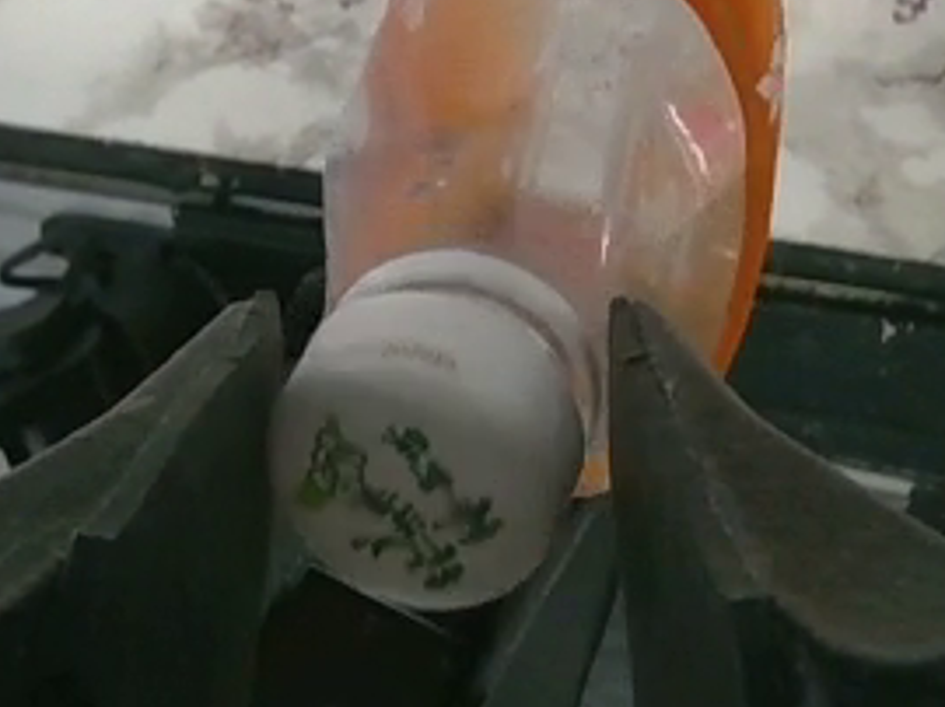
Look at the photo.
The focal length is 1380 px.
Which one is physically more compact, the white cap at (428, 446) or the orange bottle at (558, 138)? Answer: The white cap
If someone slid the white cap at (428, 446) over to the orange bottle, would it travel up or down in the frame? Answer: Up
